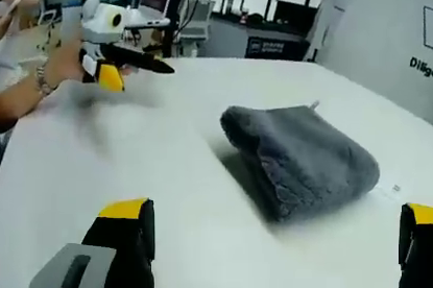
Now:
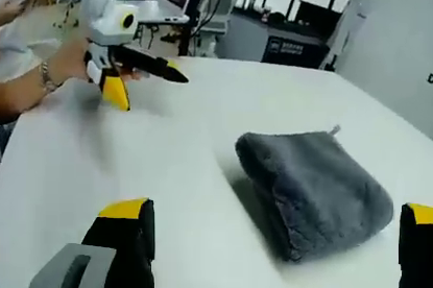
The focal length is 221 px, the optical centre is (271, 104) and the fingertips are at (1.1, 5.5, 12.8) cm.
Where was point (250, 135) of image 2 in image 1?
[234, 108]
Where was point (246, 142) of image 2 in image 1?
[230, 115]
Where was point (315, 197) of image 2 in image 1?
[299, 158]
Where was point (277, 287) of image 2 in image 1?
[269, 249]
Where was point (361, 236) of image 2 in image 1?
[349, 194]
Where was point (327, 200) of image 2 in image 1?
[311, 162]
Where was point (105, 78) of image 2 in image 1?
[101, 67]
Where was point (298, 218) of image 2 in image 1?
[283, 173]
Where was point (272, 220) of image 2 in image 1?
[260, 183]
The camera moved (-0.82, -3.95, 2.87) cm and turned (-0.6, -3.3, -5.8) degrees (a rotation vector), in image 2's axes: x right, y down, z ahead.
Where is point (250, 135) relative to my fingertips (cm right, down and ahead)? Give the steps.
Match in image 1: (234, 108)
Lens distortion: small
Without the rotation = (234, 108) rotated by (0.6, 3.3, 5.8) degrees = (247, 103)
Disparity in y = 103 - 135 = -32 px
Pixels from centre = 103 - 104 = -1 px
Depth = (focal length * move down - pixels from centre * move ahead) / disparity = (221 * (-3.95) - (-1) * 2.87) / (-32) = (-872.95 - (-2.87)) / (-32) = -870.08 / (-32) = 27.2 cm
Right of the camera = (x - centre x) * depth / focal length = (250 - 271) * 27.2 / 221 = -2.6 cm
Down from the camera = (y - centre y) * depth / focal length = (135 - 104) * 27.2 / 221 = 3.8 cm
Offset = (right, down, depth) - fingertips = (-2.6, 3.8, 27.2) - (1.1, 5.5, 12.8) = (-3.7, -1.7, 14.4) cm
Between the fingers? no
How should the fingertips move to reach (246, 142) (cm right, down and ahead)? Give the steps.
Match in image 1: (230, 115)
Lens distortion: small
Without the rotation = (230, 115) rotated by (0.6, 3.3, 5.8) degrees = (242, 109)
Disparity in y = 109 - 142 = -33 px
Pixels from centre = 109 - 104 = 5 px
Depth = (focal length * move down - pixels from centre * move ahead) / disparity = (221 * (-3.95) - 5 * 2.87) / (-33) = (-872.95 - 14.35) / (-33) = -887.3 / (-33) = 26.9 cm
Right of the camera = (x - centre x) * depth / focal length = (246 - 271) * 26.9 / 221 = -3.0 cm
Down from the camera = (y - centre y) * depth / focal length = (142 - 104) * 26.9 / 221 = 4.6 cm
Offset = (right, down, depth) - fingertips = (-3.0, 4.6, 26.9) - (1.1, 5.5, 12.8) = (-4.1, -0.9, 14.1) cm
Between the fingers? no
